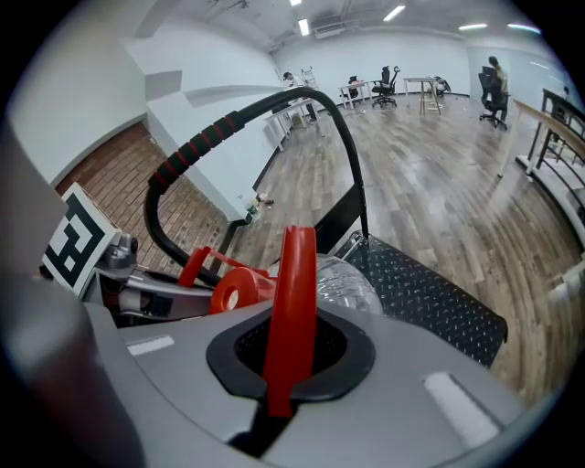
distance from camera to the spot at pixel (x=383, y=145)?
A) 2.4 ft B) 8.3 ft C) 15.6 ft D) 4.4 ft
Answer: D) 4.4 ft
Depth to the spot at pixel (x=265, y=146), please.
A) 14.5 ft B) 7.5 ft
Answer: B) 7.5 ft
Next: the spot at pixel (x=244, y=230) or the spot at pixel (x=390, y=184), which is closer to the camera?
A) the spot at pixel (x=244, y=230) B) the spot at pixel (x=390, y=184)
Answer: B) the spot at pixel (x=390, y=184)
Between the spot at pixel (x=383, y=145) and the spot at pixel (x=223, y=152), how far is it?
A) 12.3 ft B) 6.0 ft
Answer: B) 6.0 ft
